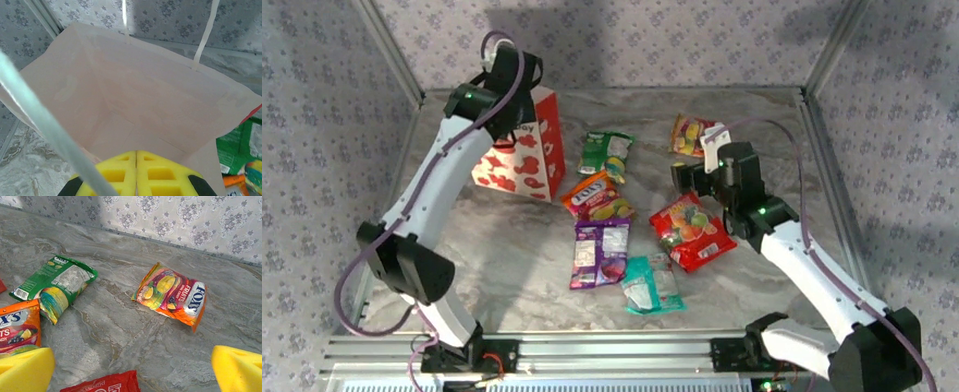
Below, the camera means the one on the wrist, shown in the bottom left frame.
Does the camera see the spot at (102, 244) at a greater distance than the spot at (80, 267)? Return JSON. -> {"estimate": true}
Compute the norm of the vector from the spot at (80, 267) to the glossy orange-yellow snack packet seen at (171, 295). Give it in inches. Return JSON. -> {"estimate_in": 8.8}
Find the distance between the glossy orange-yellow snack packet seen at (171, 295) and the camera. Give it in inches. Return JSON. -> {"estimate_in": 13.6}
